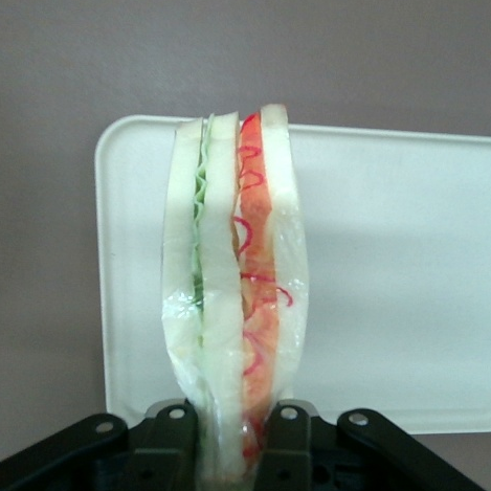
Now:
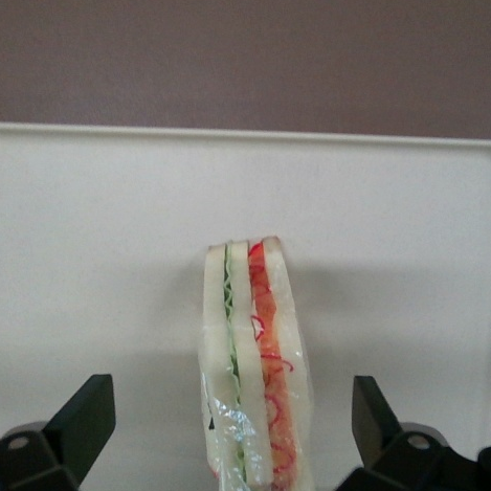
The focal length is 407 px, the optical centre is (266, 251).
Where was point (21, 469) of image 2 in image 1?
on the gripper
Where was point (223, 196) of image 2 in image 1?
[324, 179]
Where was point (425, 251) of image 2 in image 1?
[479, 229]
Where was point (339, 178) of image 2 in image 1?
[417, 168]
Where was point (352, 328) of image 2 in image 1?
[416, 288]
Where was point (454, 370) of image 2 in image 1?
out of view
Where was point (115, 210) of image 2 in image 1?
hidden
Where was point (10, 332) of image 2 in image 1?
[152, 282]
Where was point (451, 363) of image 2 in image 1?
[490, 319]
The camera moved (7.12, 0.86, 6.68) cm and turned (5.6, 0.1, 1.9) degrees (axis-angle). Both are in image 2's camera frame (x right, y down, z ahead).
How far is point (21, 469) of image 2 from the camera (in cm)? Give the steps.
Same point in image 1: it moves with the camera, so can't triangulate
Depth: about 9.5 cm
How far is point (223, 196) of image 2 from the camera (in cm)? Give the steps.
Same point in image 1: (324, 179)
Lens distortion: small
Without the rotation = (324, 179) rotated by (-5.6, -0.1, -1.9) degrees = (321, 218)
Parallax in x = 321 - 223 = 98 px
Pixels from centre = 321 - 266 = 55 px
Depth = (focal length * move right - pixels from centre * move ahead) / parallax = (407 * 7.12 - 55 * 6.68) / 98 = (2897.84 - 367.4) / 98 = 2530.44 / 98 = 25.8 cm
